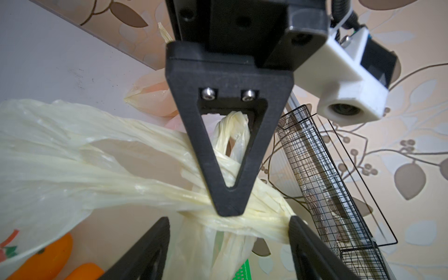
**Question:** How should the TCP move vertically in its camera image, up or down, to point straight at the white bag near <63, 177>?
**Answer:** up

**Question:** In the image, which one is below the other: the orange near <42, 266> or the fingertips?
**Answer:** the orange near <42, 266>

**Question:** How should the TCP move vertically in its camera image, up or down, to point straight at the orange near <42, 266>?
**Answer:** down

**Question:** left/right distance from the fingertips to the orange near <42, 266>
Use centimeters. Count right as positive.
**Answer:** -26.3

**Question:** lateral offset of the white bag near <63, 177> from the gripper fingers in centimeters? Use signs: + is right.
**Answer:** -9.1

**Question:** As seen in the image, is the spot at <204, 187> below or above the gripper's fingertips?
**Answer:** above

